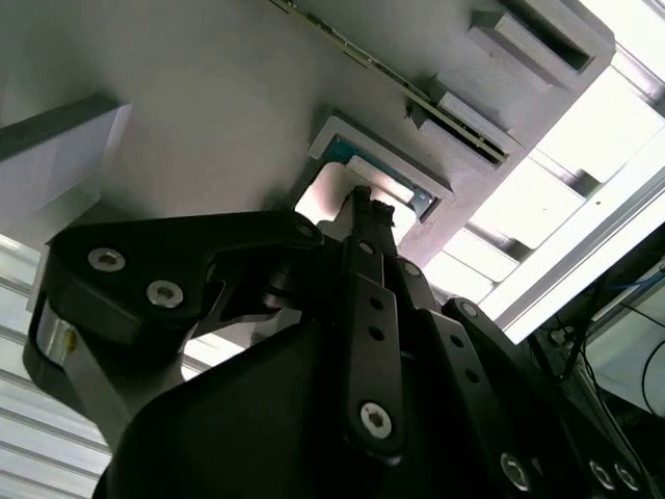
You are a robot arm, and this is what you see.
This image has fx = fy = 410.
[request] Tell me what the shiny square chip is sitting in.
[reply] The chip is sitting in a raised slot on the grey fixture.
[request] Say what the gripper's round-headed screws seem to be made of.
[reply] Metal
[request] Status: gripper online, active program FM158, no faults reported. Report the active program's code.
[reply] FM158
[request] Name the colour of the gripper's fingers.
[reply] Black
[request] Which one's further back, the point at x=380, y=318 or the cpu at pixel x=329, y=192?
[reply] The cpu at pixel x=329, y=192
